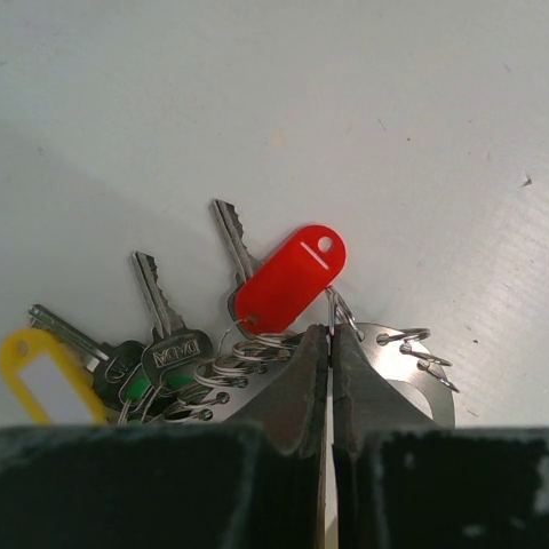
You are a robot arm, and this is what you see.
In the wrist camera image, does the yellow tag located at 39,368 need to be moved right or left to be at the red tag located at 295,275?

Right.

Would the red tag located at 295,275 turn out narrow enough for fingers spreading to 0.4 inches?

Nope.

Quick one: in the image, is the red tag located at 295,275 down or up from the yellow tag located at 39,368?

Up.

